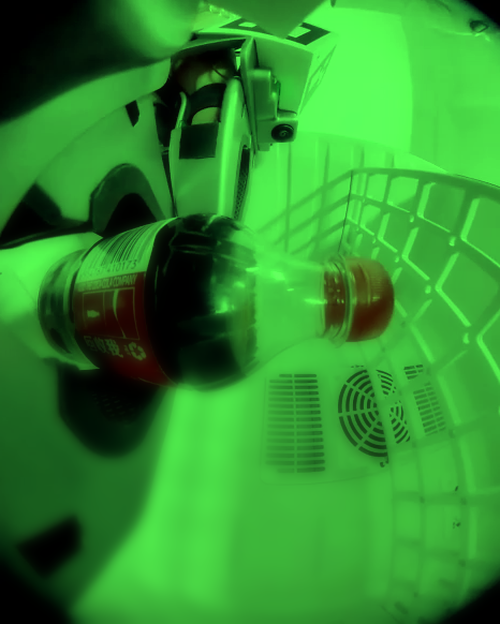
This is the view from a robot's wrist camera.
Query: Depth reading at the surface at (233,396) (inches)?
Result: 6.0
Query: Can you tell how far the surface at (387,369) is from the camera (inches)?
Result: 5.3
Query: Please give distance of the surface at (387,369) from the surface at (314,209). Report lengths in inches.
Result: 7.8
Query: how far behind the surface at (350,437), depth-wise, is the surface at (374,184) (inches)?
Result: 0.8
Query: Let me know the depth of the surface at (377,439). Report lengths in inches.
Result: 3.7
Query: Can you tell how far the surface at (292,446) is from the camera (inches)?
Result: 4.3
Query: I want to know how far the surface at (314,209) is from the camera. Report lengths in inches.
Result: 6.4
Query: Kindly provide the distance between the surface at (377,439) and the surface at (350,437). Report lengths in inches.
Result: 1.0
